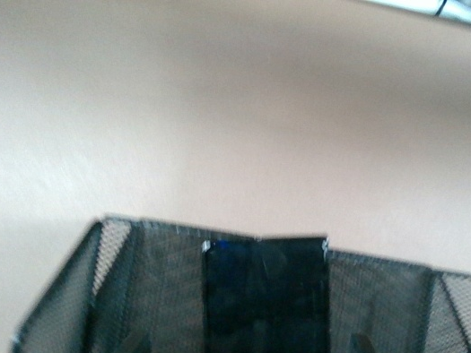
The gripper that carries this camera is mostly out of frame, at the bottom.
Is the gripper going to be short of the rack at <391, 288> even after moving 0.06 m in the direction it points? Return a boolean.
True
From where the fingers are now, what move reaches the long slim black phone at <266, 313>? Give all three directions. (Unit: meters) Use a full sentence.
The three-part move needed to put the fingertips on the long slim black phone at <266, 313> is 0.005 m right, 0.004 m up and 0.025 m forward.
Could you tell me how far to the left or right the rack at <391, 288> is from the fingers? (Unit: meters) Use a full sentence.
Lining my fingers up with the rack at <391, 288> takes a sideways move of 0.105 m right.
